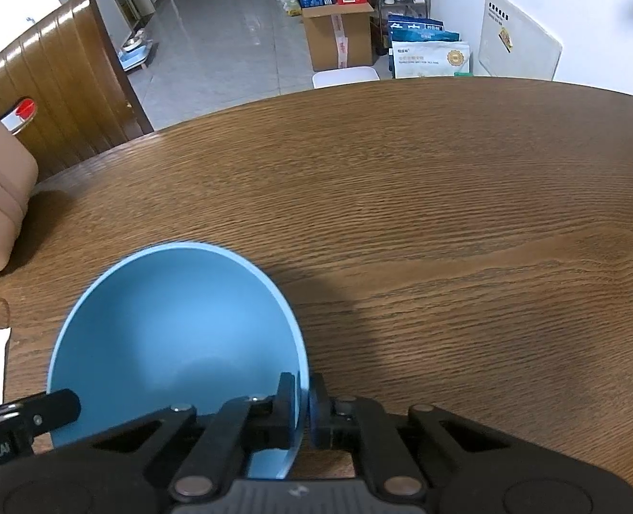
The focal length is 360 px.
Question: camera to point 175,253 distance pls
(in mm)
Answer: 168 mm

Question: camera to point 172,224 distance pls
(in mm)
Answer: 281 mm

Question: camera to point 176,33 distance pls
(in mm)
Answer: 2246 mm

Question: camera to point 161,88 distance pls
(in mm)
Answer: 1791 mm

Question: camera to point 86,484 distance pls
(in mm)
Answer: 44 mm

